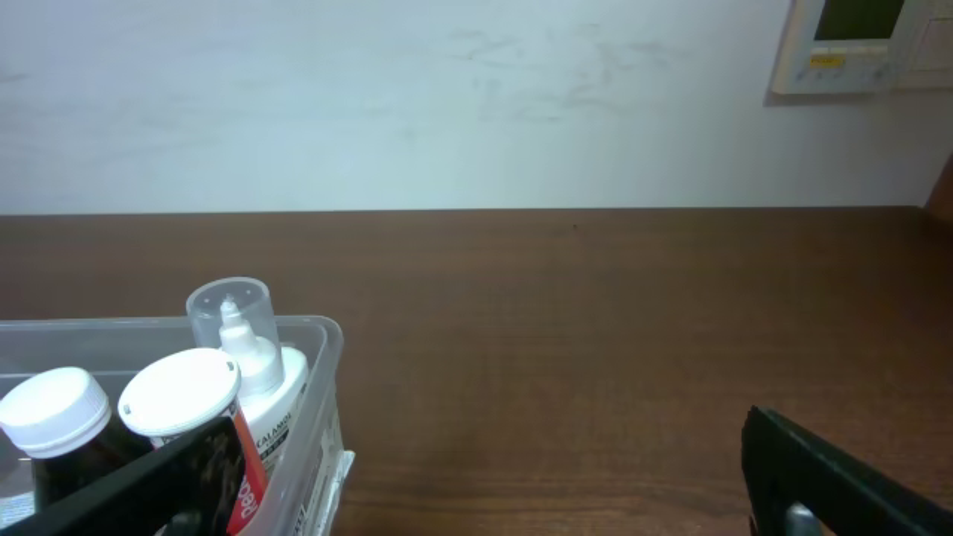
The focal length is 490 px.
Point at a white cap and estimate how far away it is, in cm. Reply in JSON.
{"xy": [54, 408], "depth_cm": 17.9}
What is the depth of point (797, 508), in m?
0.073
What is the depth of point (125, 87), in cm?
56.0
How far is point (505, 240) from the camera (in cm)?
55.4
